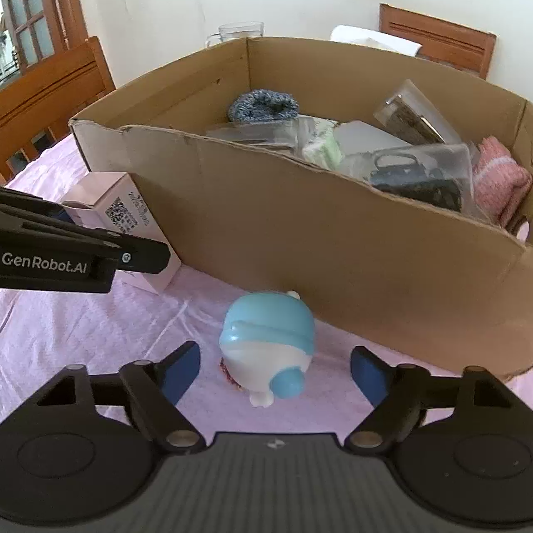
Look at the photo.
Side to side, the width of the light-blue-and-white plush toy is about 4.1 cm.
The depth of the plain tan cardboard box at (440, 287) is 10.3 cm.
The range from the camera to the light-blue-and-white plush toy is 12.8 cm.
